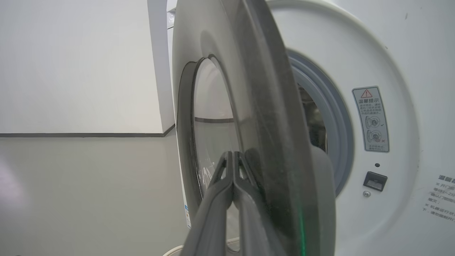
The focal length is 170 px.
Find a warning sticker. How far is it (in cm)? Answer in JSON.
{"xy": [367, 96], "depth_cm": 18.7}
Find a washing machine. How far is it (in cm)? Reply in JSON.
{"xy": [322, 74], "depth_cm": 21.3}
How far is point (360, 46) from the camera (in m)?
0.18
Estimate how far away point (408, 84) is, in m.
0.15
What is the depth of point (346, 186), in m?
0.22
